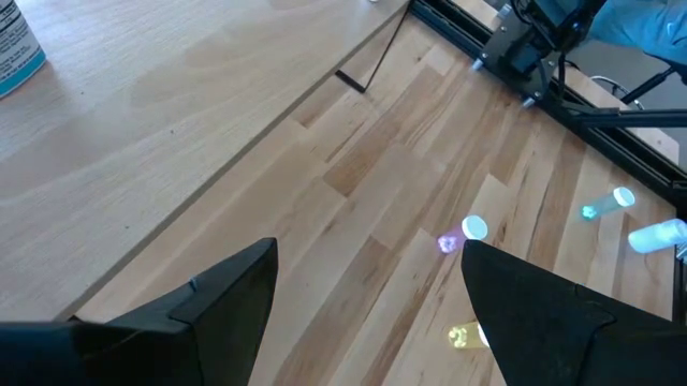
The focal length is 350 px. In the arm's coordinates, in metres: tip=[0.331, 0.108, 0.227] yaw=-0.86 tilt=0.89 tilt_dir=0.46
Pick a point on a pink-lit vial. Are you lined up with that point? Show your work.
Pink-lit vial: pixel (469, 229)
Spot straight below the gripper: (279, 340)
Error right in the image: about 0.177 m
Error up in the image: about 0.105 m
Image right, in the arm's axes = (cos(yaw), sin(yaw)) = (cos(-0.86), sin(-0.86)) = (0.652, -0.758)
Image up, in the arm's axes = (-sin(yaw), cos(yaw)) = (0.758, 0.652)
Move = error right * image right + error up * image up = 0.177 * (0.652, -0.758) + 0.105 * (0.758, 0.652) = (0.195, -0.066) m
Goal = tip + move = (0.331, 0.108) + (0.195, -0.066) = (0.526, 0.042) m
Distance to move = sqrt(0.195^2 + (-0.066)^2) = 0.206 m
Lined up (within 0.02 m)? 0.206 >= 0.02, so no
